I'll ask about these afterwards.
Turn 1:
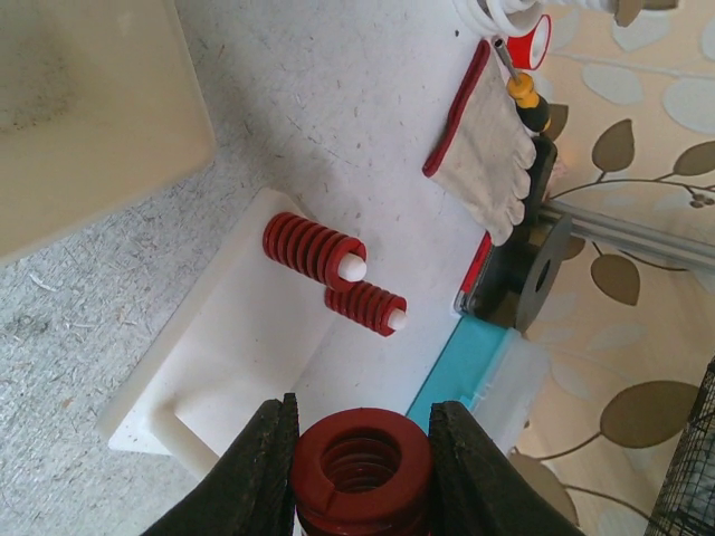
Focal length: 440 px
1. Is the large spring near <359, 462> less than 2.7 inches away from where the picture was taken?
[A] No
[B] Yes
[A]
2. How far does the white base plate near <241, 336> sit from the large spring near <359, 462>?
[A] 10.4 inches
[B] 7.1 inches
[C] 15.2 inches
[B]
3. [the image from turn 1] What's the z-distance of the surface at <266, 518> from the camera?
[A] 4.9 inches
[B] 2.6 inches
[B]
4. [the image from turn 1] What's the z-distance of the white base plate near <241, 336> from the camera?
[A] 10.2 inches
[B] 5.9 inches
[A]
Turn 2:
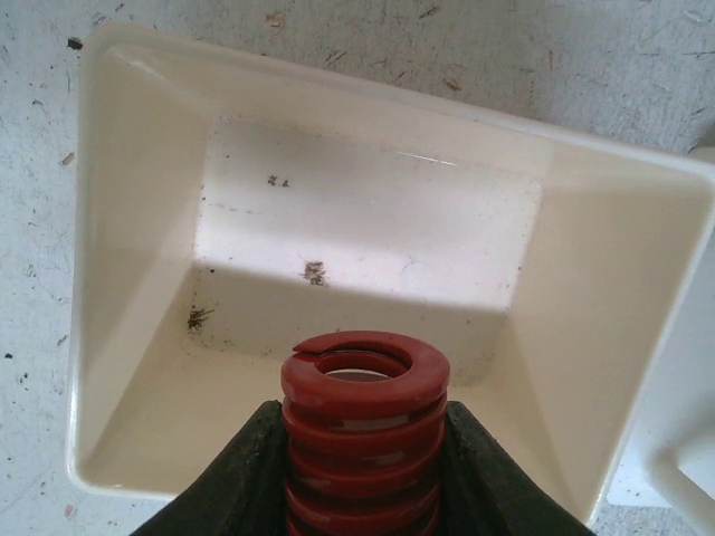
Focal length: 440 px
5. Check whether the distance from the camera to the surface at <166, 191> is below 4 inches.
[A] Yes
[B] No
[B]
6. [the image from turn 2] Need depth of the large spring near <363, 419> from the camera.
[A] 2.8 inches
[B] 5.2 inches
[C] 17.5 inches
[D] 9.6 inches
[A]
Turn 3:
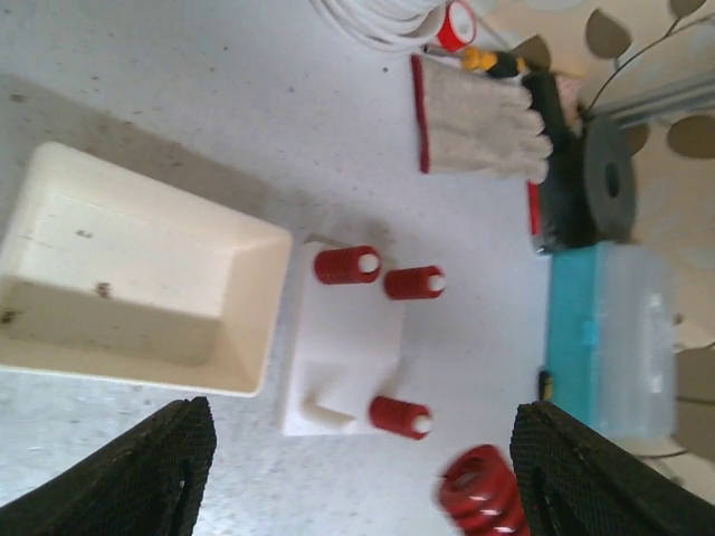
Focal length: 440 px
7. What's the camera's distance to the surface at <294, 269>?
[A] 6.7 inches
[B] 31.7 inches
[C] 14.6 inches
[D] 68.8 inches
[C]
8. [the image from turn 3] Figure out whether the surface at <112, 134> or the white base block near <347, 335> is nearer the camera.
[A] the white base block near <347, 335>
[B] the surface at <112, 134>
[B]
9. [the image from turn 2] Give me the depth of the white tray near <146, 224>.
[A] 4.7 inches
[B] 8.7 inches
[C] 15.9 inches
[A]
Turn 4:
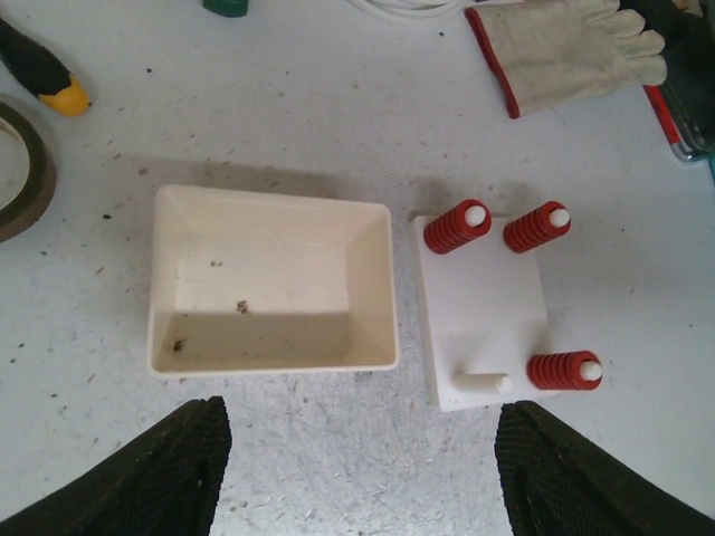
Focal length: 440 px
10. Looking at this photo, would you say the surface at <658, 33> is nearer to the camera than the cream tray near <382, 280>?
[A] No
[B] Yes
[A]
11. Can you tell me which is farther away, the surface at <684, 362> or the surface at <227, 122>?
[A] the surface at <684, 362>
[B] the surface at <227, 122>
[A]
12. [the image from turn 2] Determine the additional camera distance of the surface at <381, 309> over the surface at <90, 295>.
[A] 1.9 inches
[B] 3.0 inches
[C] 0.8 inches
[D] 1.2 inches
[B]
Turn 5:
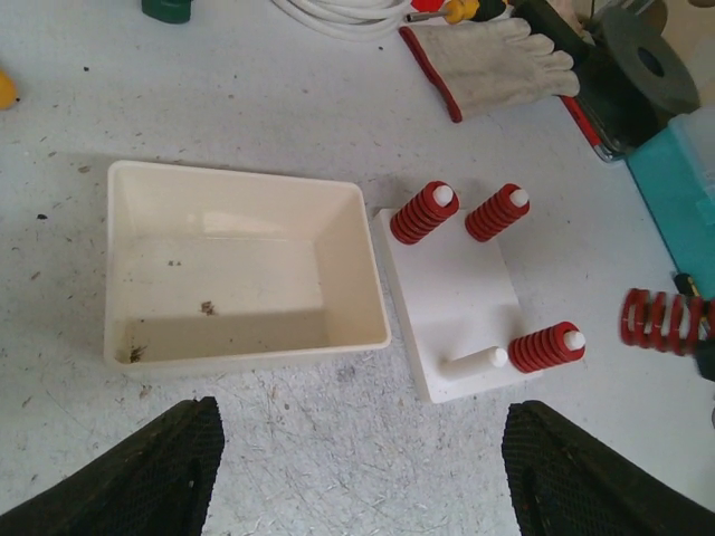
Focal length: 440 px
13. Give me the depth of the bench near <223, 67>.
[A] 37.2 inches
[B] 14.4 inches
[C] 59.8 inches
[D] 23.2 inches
[B]
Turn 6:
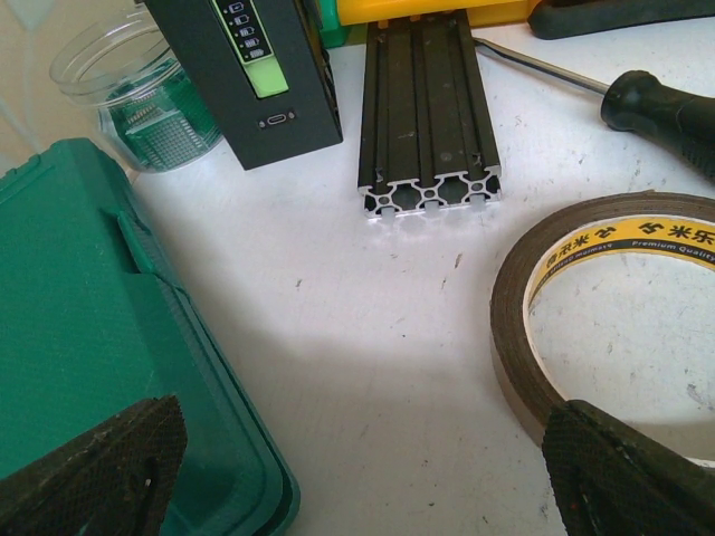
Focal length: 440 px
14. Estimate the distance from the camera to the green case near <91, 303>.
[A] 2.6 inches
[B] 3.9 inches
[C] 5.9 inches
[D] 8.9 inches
[C]
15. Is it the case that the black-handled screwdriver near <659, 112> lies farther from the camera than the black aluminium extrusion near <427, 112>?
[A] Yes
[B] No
[B]
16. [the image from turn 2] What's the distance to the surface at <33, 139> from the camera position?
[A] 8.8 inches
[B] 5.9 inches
[B]
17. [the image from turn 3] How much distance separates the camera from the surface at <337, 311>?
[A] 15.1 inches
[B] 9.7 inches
[A]
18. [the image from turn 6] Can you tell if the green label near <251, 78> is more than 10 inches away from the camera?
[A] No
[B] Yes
[A]
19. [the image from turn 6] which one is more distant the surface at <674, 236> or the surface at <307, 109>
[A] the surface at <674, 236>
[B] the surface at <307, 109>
[B]
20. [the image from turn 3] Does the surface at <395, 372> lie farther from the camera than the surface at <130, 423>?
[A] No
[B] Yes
[B]
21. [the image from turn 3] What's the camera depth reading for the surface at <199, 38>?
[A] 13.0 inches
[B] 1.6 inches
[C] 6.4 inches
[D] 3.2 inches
[A]
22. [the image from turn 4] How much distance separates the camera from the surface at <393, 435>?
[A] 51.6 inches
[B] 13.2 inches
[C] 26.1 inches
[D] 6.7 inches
[B]
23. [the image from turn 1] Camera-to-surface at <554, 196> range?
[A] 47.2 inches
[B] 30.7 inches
[B]
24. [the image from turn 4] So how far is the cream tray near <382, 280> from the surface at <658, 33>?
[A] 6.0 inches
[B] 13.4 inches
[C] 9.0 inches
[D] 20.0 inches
[D]
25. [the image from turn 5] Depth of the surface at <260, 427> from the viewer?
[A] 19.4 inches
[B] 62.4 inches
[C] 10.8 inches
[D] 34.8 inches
[C]
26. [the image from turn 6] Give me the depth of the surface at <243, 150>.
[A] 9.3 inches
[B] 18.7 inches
[A]
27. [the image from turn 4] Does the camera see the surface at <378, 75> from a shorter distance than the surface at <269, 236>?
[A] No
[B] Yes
[A]
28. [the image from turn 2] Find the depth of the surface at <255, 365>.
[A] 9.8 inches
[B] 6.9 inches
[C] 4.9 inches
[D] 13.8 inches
[B]
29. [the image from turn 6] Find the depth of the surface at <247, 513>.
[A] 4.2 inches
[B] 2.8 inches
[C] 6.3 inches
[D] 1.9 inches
[A]
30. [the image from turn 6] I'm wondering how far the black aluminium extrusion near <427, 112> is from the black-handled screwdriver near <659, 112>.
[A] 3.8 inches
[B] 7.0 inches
[A]
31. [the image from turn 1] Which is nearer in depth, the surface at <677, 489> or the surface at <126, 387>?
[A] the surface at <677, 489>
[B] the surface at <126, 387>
[B]
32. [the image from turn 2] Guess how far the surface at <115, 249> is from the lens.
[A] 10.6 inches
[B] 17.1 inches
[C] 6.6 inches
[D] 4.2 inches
[D]
